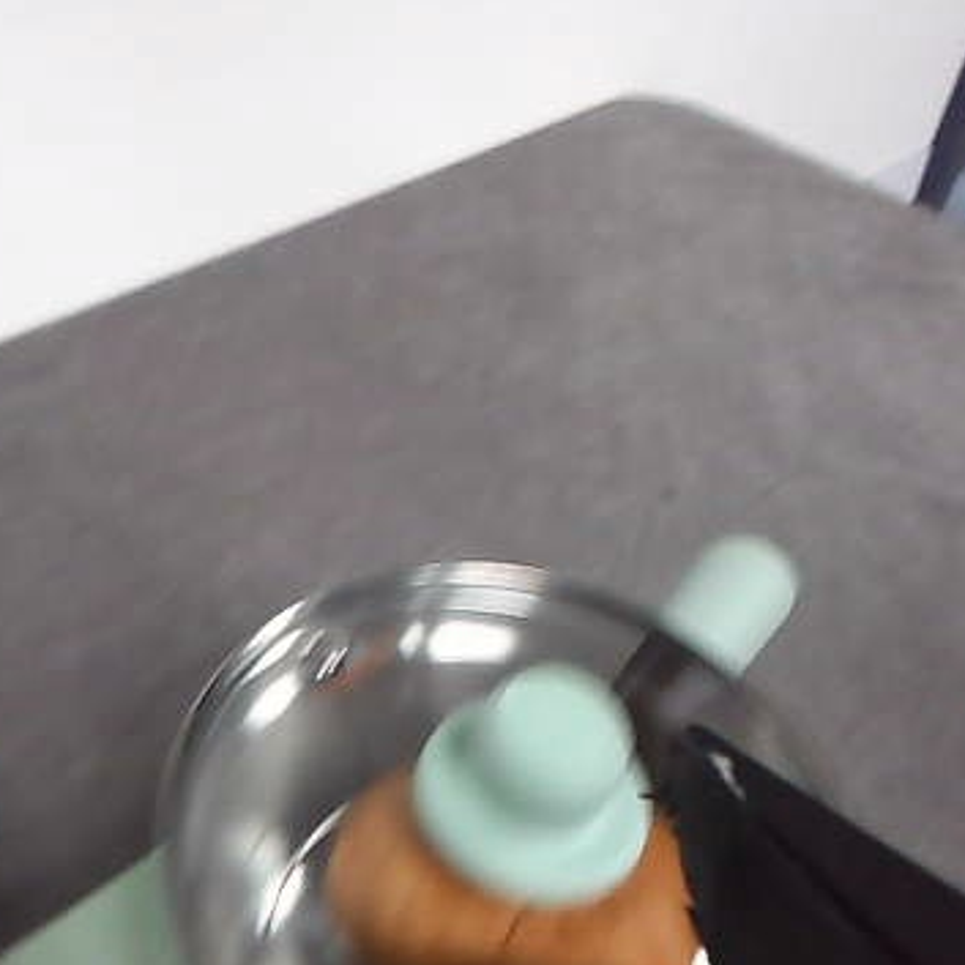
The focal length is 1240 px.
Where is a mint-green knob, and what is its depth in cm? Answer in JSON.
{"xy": [531, 788], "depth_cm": 24.6}
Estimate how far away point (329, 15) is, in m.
0.668
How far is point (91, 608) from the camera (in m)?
0.506
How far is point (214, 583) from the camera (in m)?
0.522
